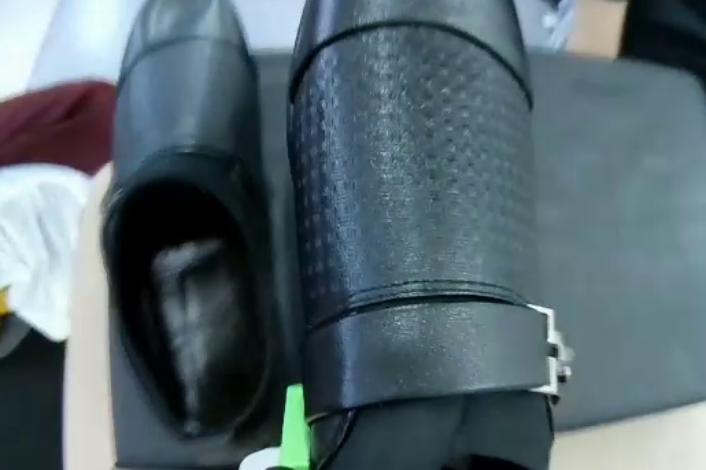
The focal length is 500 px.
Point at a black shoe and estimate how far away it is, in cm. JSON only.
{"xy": [185, 232], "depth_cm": 24.9}
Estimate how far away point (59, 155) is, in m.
0.601
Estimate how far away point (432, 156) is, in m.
0.109
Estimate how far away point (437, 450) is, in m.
0.095
